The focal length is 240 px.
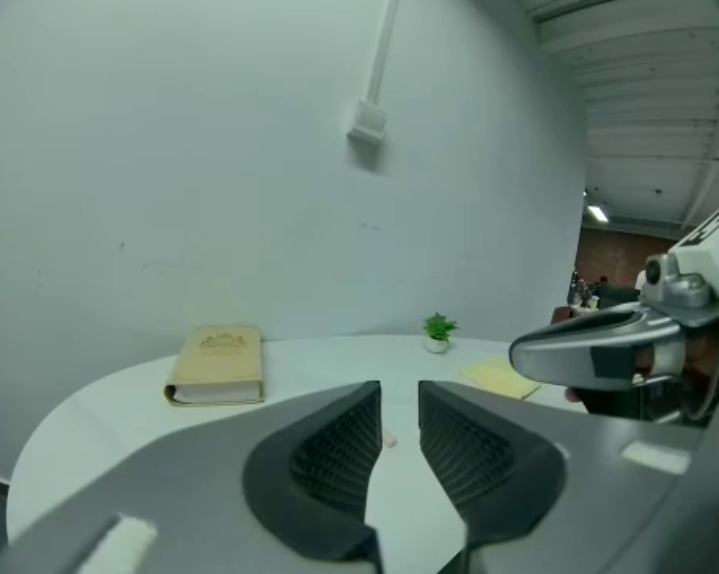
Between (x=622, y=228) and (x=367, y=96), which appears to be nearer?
(x=367, y=96)

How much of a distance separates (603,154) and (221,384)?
3.638 meters

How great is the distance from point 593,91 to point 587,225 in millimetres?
3191

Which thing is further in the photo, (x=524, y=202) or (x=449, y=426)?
(x=524, y=202)

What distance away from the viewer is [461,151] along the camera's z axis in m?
0.679

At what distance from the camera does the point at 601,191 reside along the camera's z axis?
239.7 cm

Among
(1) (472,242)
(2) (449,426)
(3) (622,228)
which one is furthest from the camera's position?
(3) (622,228)

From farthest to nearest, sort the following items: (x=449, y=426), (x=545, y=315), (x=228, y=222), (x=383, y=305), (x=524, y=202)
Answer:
(x=545, y=315) > (x=524, y=202) > (x=383, y=305) > (x=228, y=222) > (x=449, y=426)

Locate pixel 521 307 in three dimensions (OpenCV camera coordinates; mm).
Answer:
(850, 122, 1076)

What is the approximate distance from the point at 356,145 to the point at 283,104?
7.92 inches

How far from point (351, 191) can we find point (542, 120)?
1.159 meters

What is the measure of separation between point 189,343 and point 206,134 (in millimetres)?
433

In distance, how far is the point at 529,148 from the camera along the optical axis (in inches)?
32.54

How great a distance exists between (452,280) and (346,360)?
47.8cm

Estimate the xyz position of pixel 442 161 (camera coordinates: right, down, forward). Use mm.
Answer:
(256, -402, 660)

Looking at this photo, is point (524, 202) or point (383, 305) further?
point (524, 202)

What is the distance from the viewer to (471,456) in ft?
0.238

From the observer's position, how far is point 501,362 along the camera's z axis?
55.0 centimetres

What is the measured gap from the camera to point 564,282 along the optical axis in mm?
1305

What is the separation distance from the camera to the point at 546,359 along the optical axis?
10.4cm

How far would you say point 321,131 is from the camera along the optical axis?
0.509m

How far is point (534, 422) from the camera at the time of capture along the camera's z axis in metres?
0.059

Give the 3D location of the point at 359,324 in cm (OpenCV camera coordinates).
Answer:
(-0.1, 11.0, 69.0)
